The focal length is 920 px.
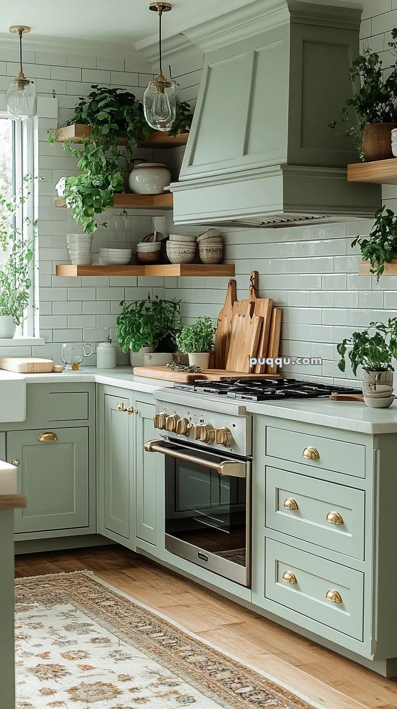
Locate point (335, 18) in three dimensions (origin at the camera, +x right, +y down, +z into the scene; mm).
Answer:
(606, -1485, 4082)

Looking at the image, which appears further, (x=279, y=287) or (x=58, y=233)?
(x=58, y=233)

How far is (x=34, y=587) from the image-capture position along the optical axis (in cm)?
443

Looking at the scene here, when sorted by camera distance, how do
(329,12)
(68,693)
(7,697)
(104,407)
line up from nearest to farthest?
(7,697) → (68,693) → (329,12) → (104,407)

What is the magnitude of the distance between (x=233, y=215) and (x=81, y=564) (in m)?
2.03

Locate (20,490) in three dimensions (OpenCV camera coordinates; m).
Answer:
(-0.94, 0.72, 4.88)

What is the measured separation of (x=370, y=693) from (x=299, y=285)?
6.77 ft

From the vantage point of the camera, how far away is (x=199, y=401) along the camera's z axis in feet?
13.3

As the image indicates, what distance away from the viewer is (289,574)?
359 cm

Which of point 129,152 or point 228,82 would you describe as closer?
point 228,82

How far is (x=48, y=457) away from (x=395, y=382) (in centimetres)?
199

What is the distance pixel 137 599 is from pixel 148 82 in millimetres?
3233

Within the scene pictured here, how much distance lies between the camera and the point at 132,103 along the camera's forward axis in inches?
211

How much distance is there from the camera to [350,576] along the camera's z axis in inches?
129

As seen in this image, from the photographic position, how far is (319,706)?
10.1ft

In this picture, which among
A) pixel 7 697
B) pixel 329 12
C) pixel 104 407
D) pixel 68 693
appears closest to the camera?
pixel 7 697

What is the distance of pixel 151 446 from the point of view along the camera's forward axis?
443cm

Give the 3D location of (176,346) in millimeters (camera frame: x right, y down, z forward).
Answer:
(-134, -50, 5711)

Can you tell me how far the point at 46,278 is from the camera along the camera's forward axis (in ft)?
18.2

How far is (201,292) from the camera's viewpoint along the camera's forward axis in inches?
215

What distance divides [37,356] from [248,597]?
2.30m

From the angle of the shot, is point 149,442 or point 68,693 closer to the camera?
point 68,693

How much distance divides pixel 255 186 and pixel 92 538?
2305 mm
